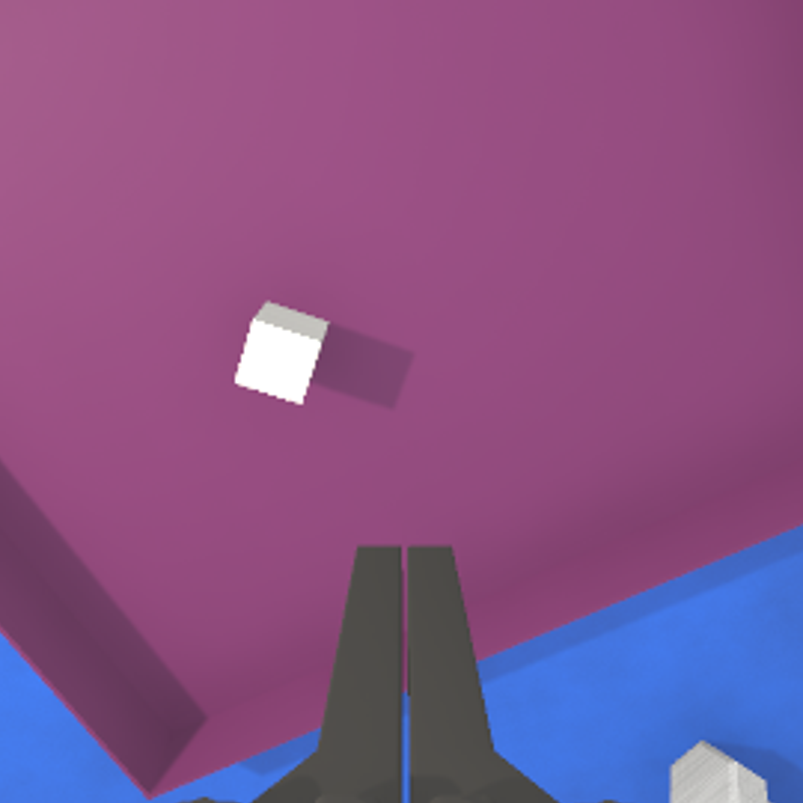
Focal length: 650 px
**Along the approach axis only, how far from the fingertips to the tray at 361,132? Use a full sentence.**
The along-axis distance from the fingertips to the tray works out to 10.7cm.

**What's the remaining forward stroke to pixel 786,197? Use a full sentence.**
Measured along the approach axis, the fingertips are short of pixel 786,197 by 10.8cm.

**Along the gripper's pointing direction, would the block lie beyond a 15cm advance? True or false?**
false

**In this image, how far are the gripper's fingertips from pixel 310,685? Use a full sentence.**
The gap between the jaw tips and pixel 310,685 is about 16.9cm.

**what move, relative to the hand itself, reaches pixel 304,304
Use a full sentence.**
The three-part move needed to put the fingertips on pixel 304,304 is 3.2cm left, 2.1cm up and 10.7cm forward.

